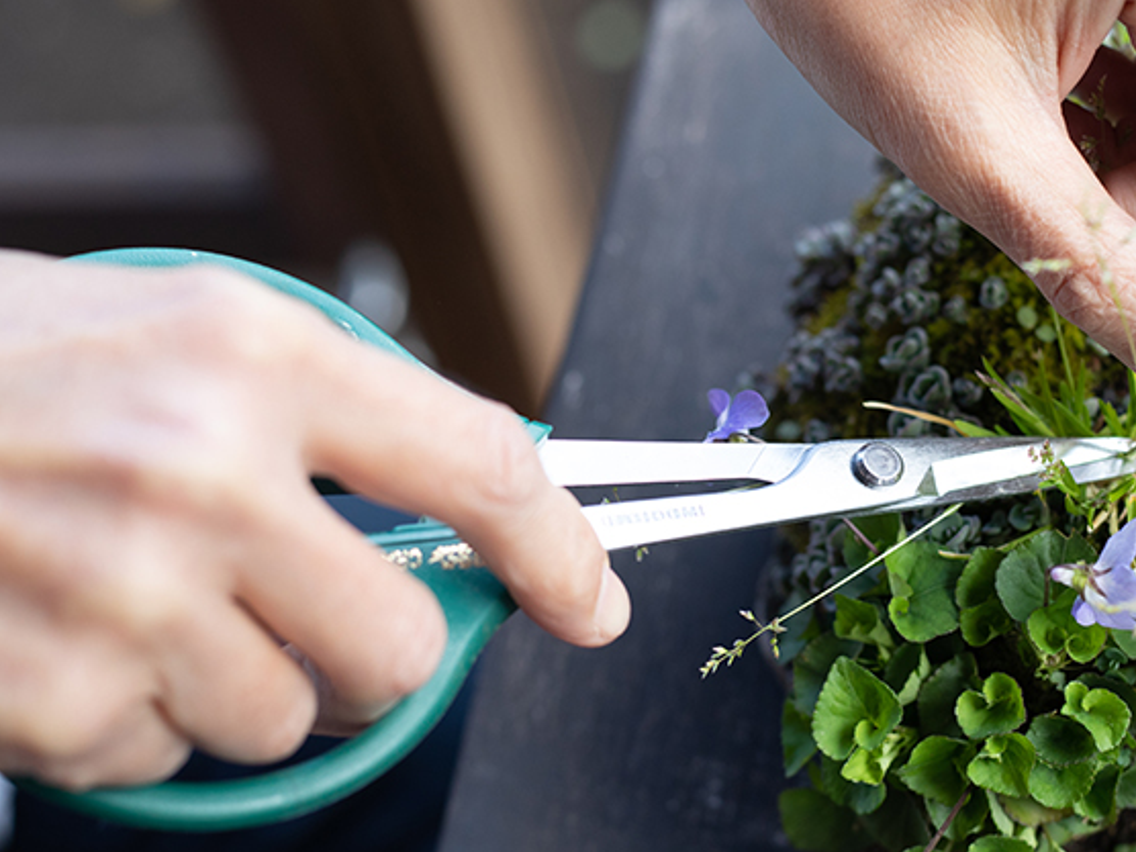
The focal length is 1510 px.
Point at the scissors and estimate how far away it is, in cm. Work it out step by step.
Location: (620, 528)
Edges: (23, 781), (1118, 438)
Size in pixels = √((1118 − 23)² + (781 − 438)²) = 1147 px
Real size ≈ 17.9 cm
Depth = focal length × real size / size in pixels = 1510 × 17.9 / 1147 = 23.6 cm
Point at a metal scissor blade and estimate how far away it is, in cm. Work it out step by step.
Location: (855, 483)
Edges: (589, 519), (1132, 446)
Size in pixels = √((1132 − 589)² + (519 − 446)²) = 548 px
Real size ≈ 8.6 cm
Depth = focal length × real size / size in pixels = 1510 × 8.6 / 548 = 23.7 cm
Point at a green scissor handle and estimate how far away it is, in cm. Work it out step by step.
Location: (387, 732)
Edges: (289, 818), (374, 327)
Size in pixels = √((374 − 289)² + (818 − 327)²) = 498 px
Real size ≈ 7.0 cm
Depth = focal length × real size / size in pixels = 1510 × 7.0 / 498 = 21.2 cm
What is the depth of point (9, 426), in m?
0.186
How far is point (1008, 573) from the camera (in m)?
0.224
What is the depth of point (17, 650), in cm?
18.8
